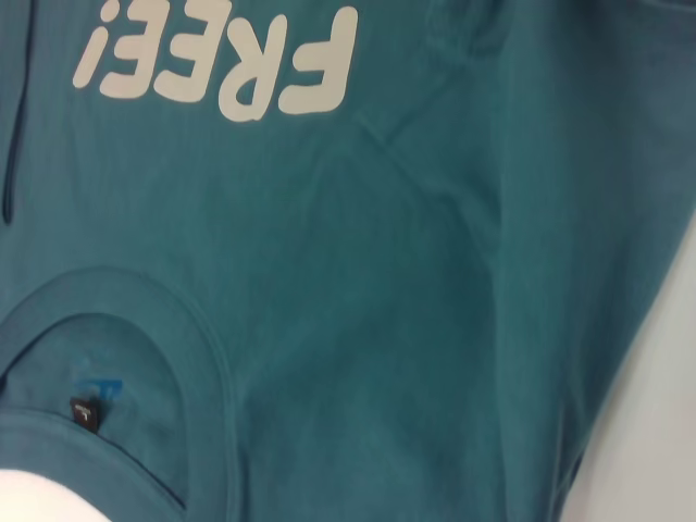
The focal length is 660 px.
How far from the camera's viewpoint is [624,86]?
232mm

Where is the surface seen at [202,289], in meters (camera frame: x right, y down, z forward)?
(-0.070, 0.012, 0.303)

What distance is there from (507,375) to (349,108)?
133mm

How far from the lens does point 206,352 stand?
11.60 inches

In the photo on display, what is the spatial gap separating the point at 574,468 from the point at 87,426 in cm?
22.5

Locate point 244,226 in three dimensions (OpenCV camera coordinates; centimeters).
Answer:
(-5.0, -1.7, 30.0)

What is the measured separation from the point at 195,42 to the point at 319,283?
0.495 ft

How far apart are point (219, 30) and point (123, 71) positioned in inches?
2.50

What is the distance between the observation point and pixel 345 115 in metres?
0.288

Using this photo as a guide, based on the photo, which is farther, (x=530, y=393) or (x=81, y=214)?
(x=81, y=214)

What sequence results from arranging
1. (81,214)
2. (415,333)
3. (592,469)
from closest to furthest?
(592,469)
(415,333)
(81,214)

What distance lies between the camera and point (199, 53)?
0.335 meters

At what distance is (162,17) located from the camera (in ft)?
1.153

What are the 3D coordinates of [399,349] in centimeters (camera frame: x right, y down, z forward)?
(1.7, 3.3, 25.3)

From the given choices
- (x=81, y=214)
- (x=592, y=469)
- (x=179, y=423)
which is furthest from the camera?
(x=81, y=214)

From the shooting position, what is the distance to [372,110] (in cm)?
28.2

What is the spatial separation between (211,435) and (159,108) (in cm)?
16.8

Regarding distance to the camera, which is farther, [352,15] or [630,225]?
[352,15]

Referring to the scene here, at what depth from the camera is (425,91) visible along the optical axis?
0.892 ft

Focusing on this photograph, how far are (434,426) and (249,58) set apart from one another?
0.637 feet

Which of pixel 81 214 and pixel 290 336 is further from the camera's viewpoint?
pixel 81 214

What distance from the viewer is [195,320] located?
30.2cm

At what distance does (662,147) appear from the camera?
0.224m
